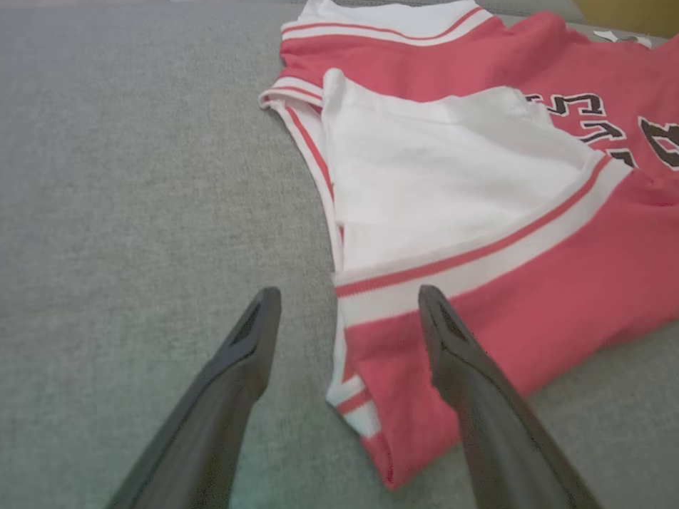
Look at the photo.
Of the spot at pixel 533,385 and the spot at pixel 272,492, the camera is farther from the spot at pixel 533,385.
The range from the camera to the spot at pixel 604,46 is 281 mm.
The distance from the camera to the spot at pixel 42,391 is 98 mm.
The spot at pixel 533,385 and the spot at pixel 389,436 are 55 mm apart.
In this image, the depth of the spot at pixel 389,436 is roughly 93 mm.
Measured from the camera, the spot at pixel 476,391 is 70 mm away.
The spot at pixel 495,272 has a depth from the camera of 128 mm.
